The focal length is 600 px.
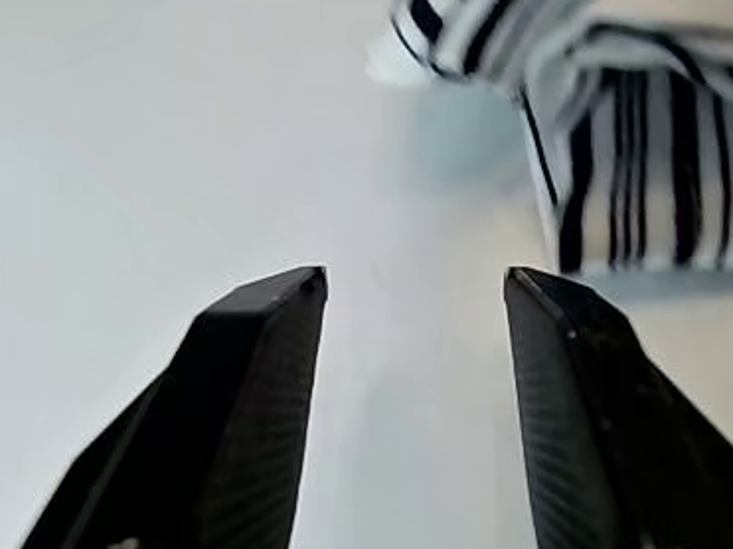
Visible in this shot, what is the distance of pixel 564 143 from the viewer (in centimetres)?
11.3

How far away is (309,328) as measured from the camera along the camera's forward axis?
0.087 m

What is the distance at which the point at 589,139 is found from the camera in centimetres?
11.1

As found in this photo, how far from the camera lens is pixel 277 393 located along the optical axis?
78 millimetres

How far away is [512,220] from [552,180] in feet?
0.040

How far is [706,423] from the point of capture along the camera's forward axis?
0.061m

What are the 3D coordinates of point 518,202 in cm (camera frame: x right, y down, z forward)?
(3.2, -1.5, 12.3)

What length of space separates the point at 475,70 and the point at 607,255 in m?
0.049

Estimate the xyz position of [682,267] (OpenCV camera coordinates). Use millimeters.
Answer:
(61, -1, 110)

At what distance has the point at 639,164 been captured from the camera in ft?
0.354

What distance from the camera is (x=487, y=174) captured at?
0.129m

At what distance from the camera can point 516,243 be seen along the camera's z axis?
0.119m

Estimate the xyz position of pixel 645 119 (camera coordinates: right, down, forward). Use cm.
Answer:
(5.3, -2.9, 10.7)

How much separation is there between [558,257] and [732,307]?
33mm

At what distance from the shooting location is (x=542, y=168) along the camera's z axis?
0.376 ft

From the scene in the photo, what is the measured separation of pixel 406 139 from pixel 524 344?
71 millimetres
